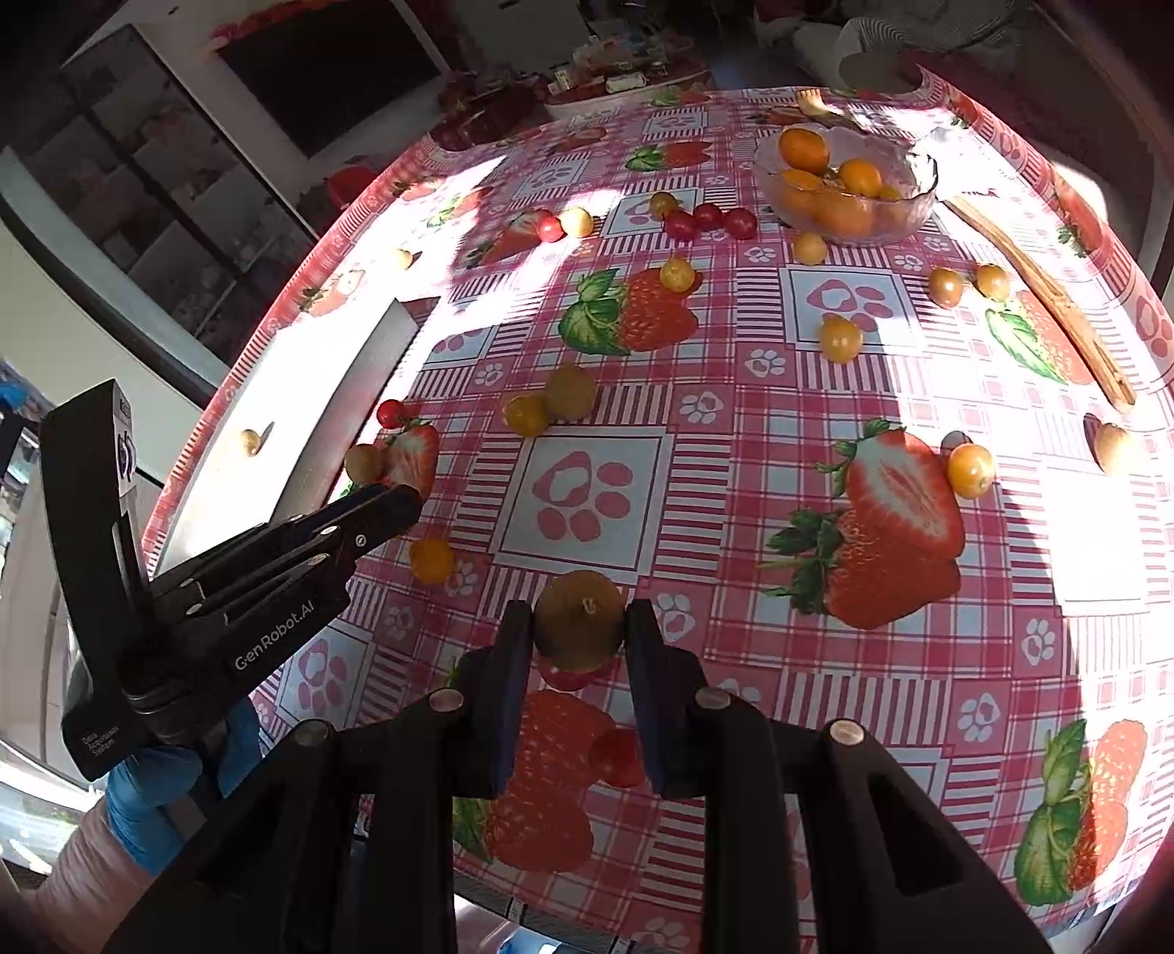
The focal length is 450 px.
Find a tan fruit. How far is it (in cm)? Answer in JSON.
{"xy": [572, 389], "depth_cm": 20.2}
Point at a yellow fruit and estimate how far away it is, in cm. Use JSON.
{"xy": [527, 415], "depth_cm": 21.0}
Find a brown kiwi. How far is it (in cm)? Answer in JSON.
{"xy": [580, 604], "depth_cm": 11.2}
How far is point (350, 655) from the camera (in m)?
0.205
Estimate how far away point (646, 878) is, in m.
0.115
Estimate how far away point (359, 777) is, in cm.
6.3
